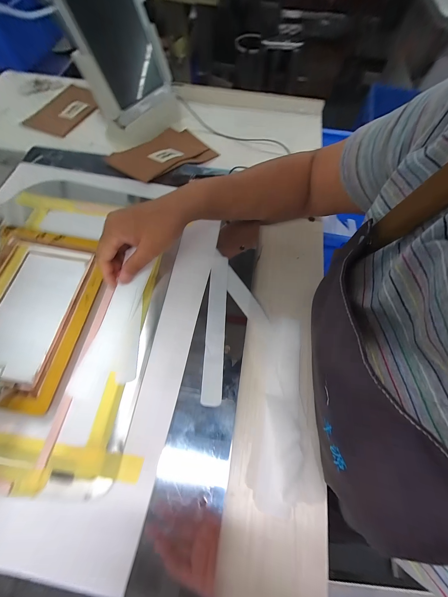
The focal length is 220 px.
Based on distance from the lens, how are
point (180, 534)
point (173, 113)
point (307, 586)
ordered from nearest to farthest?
point (307, 586) < point (180, 534) < point (173, 113)

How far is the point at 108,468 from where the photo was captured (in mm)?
238

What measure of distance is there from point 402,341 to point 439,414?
0.166 feet

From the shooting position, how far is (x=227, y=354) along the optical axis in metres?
0.292

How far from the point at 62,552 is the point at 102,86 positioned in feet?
2.088

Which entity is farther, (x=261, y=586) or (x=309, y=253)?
(x=309, y=253)

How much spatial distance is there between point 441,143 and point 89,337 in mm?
395

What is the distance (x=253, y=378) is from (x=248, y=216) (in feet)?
0.773

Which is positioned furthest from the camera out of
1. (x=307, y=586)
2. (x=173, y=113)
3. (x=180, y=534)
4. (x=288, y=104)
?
(x=288, y=104)

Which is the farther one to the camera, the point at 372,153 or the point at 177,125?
the point at 177,125

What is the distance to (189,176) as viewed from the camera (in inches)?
15.88

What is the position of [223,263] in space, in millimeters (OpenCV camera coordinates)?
(0, -52, 333)

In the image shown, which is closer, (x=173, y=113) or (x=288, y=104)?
(x=173, y=113)

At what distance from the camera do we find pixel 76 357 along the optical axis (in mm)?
281

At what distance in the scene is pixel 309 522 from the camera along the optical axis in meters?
0.233

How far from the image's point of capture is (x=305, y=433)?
0.259m

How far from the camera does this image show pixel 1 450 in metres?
0.245

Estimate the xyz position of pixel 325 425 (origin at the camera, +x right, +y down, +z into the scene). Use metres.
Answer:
(0.092, 0.115, 0.202)

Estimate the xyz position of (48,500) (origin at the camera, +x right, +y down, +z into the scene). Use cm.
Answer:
(-18.1, 20.9, 23.1)

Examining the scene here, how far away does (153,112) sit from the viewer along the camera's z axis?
17.70 inches

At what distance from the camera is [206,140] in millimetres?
493

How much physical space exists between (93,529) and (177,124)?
65.8cm

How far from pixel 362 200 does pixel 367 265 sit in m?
0.113
